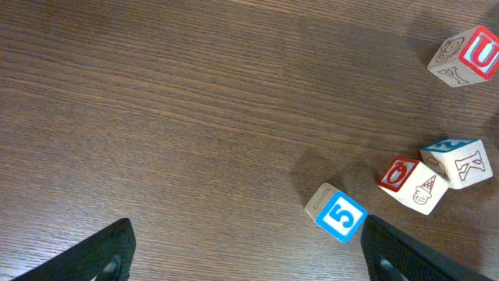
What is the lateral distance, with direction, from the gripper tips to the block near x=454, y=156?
0.155 m to the right.
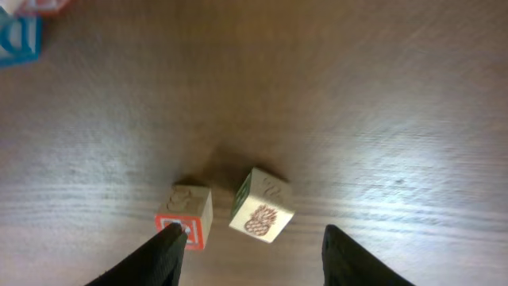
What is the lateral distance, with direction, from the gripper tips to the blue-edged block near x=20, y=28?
0.116 m to the left.
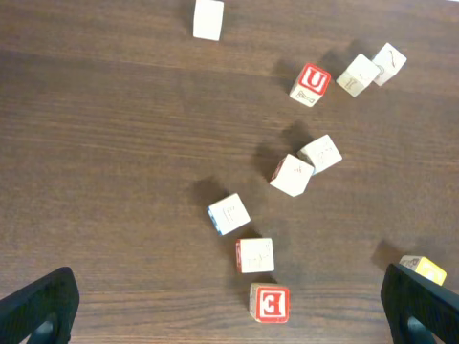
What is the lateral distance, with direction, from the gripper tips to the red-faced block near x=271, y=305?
0.036 m to the right.
